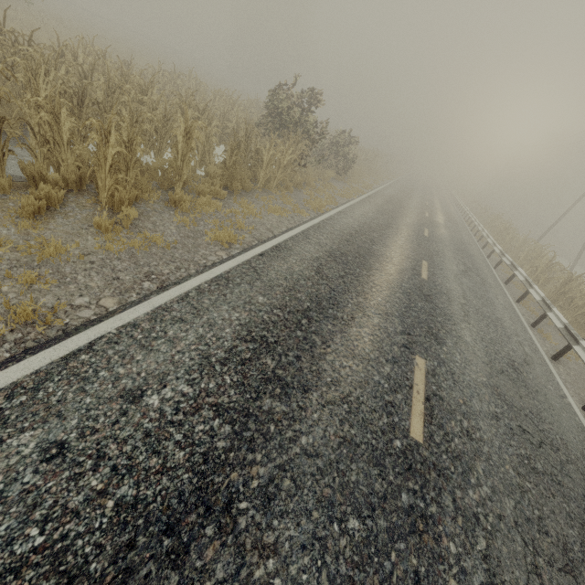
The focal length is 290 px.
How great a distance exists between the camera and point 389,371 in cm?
437

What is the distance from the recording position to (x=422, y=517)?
2.78 meters

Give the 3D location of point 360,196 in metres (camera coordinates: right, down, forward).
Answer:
(3.55, -4.99, 15.27)

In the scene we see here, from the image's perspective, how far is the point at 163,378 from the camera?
115 inches

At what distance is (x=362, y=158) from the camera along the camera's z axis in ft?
85.8

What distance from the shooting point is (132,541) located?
192 cm

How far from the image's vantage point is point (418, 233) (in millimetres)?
13078

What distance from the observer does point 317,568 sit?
7.11ft

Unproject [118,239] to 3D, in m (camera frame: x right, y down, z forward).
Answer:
(-2.83, -0.87, 4.76)

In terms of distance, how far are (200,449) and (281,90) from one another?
46.6 ft

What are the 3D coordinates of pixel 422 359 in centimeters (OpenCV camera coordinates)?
(222, 114, 498)

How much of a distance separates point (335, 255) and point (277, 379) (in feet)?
14.8

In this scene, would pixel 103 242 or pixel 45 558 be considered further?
pixel 103 242

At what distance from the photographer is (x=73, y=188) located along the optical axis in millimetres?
5289

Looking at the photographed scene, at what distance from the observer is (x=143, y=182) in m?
6.24

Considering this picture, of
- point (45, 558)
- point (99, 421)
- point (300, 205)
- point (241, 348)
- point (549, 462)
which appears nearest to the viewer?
point (45, 558)

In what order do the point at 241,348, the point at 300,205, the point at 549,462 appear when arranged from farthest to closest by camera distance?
1. the point at 300,205
2. the point at 549,462
3. the point at 241,348

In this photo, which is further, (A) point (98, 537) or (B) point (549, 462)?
(B) point (549, 462)

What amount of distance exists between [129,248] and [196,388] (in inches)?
115

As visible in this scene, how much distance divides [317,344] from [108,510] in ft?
9.39

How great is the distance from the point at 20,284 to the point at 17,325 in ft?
2.27

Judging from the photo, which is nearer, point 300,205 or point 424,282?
point 424,282
